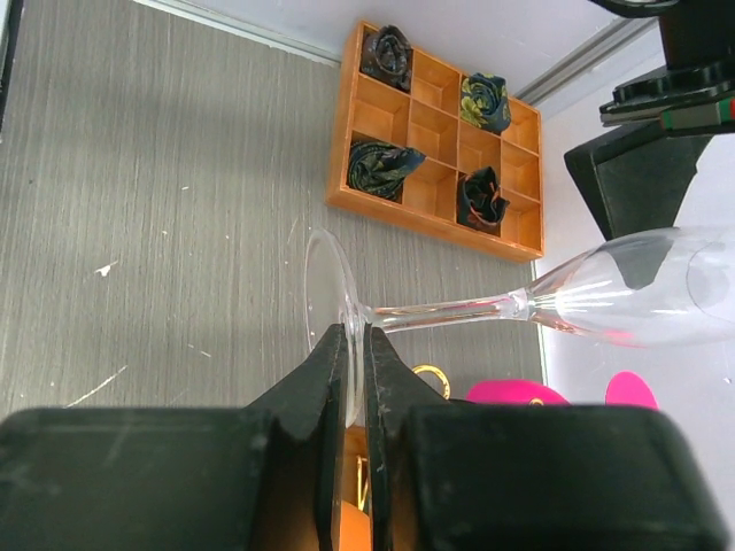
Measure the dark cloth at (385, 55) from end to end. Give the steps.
Actual size ≈ 7.6 cm
Endpoints: (384, 83), (388, 25)
Apparent size = √((388 − 384)² + (83 − 25)²) = 58 px
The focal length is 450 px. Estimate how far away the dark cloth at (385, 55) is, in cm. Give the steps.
Distance from the camera = focal length × actual size / apparent size = 450 × 7.6 / 58 = 59.0 cm
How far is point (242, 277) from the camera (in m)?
0.507
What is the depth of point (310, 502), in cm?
6.1
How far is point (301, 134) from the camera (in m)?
0.582
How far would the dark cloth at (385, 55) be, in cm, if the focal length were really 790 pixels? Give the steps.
Distance from the camera = focal length × actual size / apparent size = 790 × 7.6 / 58 = 103.5 cm
